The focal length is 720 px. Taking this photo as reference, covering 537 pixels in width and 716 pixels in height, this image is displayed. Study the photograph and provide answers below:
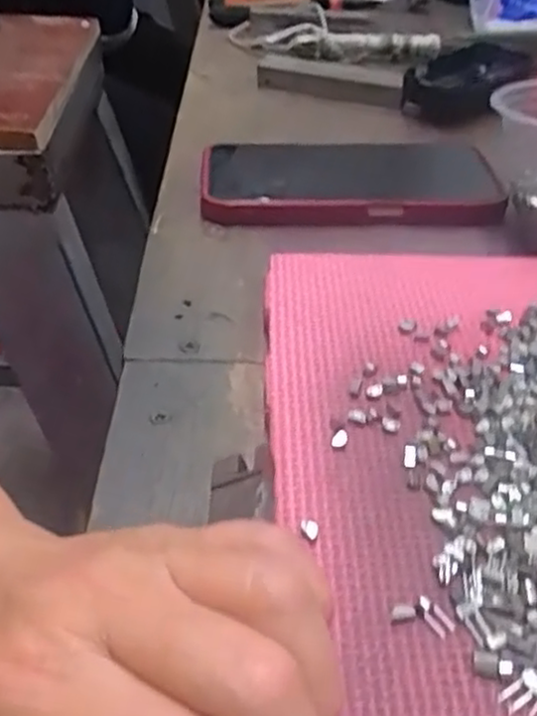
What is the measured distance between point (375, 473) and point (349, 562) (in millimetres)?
36

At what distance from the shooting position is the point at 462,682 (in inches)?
7.24

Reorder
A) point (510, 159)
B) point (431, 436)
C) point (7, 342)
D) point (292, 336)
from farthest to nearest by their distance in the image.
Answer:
point (7, 342)
point (510, 159)
point (292, 336)
point (431, 436)

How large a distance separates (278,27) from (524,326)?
0.423 m

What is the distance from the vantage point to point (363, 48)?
23.93 inches

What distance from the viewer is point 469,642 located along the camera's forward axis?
0.631 ft

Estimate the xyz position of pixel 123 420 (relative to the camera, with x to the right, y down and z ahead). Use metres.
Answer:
(-0.056, 0.025, 0.281)

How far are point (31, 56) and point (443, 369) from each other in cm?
58.1

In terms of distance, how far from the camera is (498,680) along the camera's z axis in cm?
18.3

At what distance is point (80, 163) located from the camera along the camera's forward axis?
880 mm

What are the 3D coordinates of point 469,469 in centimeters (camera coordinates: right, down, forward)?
(6.7, 3.7, 23.8)

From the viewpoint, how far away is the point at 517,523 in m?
0.220

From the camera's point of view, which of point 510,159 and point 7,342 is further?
point 7,342

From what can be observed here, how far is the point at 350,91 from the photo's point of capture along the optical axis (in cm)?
53.8

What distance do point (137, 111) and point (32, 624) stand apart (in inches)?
37.57

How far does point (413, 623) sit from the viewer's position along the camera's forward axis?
19.5 centimetres

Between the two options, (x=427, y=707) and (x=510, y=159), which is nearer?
(x=427, y=707)

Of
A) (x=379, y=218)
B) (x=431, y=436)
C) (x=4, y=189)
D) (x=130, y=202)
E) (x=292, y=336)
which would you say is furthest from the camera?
(x=130, y=202)

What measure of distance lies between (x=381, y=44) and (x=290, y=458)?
1.562 ft

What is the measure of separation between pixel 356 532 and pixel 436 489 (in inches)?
1.25

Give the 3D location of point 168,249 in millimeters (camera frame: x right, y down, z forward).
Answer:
(-52, -56, 385)

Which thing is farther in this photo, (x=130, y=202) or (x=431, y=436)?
(x=130, y=202)

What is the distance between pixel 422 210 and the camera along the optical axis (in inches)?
15.56
